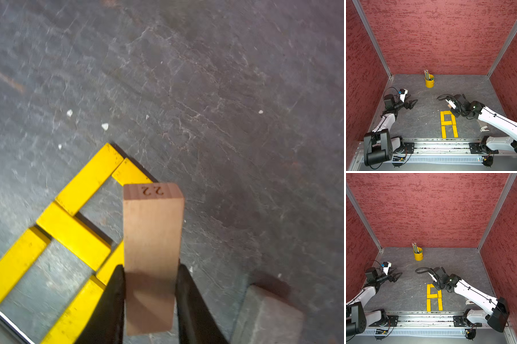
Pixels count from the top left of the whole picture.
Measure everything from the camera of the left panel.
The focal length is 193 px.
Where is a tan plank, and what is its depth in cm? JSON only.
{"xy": [153, 238], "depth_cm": 8.3}
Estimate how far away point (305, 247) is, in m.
0.300
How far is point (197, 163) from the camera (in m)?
0.283
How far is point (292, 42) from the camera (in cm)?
32.9
